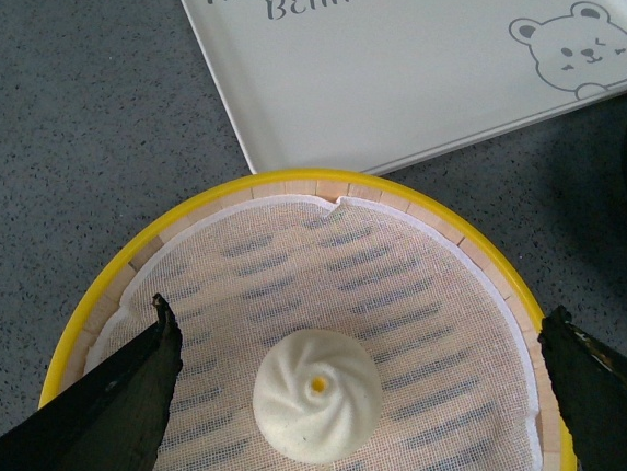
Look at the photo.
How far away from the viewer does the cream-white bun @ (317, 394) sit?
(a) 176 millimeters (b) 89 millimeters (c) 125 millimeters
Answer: (a)
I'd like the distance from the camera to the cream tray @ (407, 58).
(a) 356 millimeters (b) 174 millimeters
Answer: (a)
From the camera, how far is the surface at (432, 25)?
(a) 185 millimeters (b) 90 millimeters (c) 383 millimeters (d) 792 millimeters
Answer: (c)
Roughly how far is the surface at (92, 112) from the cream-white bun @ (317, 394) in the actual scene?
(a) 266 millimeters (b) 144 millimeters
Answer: (a)
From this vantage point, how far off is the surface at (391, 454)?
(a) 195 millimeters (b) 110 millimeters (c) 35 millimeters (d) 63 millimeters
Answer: (a)
